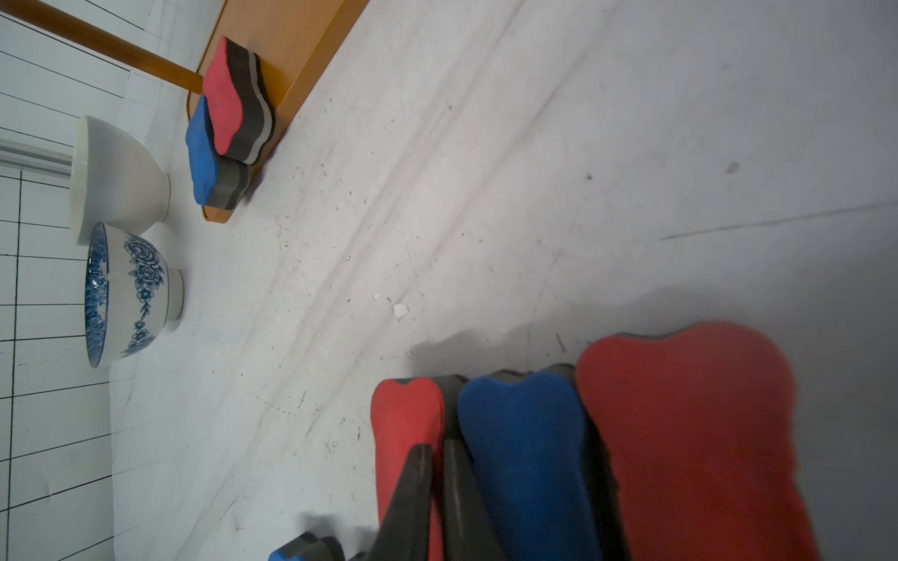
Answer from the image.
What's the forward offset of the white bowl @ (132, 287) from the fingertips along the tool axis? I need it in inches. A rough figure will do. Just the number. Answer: 6
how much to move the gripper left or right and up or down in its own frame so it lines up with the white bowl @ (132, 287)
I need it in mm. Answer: left: 251 and down: 31
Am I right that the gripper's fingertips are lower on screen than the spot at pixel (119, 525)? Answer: no
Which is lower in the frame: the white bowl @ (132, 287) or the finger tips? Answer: the finger tips
